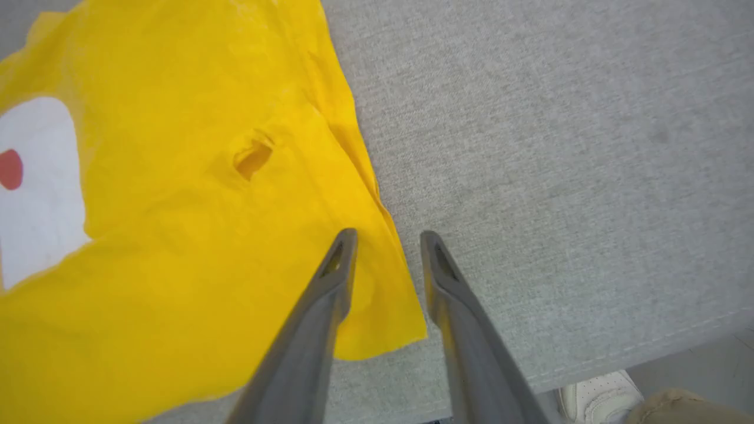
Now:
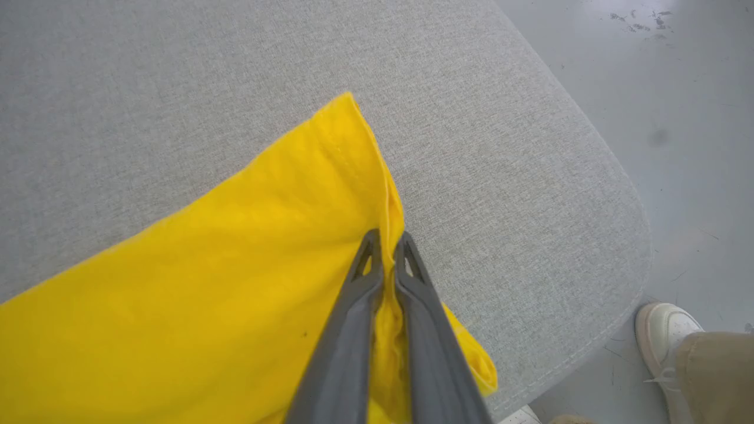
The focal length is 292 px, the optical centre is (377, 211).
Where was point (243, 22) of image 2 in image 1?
out of view
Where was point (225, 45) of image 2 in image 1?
out of view
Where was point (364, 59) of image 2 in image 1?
out of view
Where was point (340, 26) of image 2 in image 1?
out of view
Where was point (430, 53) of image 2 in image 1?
out of view
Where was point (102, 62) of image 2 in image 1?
out of view
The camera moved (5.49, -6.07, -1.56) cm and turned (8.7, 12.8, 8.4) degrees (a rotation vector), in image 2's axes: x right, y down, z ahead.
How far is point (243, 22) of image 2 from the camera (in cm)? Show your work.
Match in image 1: out of view, so can't triangulate
Depth ~ 19.6 cm
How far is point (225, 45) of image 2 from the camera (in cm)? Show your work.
Match in image 1: out of view, so can't triangulate
Depth ~ 18.7 cm
